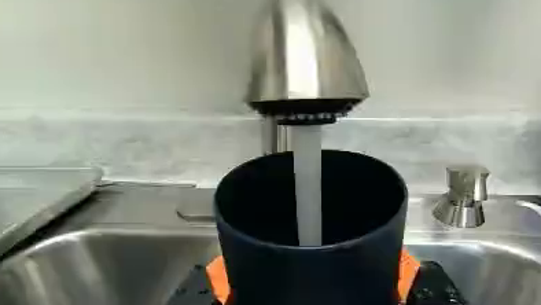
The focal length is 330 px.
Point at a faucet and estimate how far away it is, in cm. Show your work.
Pixel: (459, 206)
Edge pixels: (457, 227), (464, 165)
Span in the image = √((464 − 457)² + (227 − 165)²) = 62 px
Real span ≈ 6.5 cm
Distance from the camera = focal length × real span ÷ span in the image = 330 × 6.5 ÷ 62 = 34.6 cm
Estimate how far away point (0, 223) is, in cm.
38.0
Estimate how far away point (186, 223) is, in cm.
37.0
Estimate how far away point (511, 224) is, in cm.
34.5
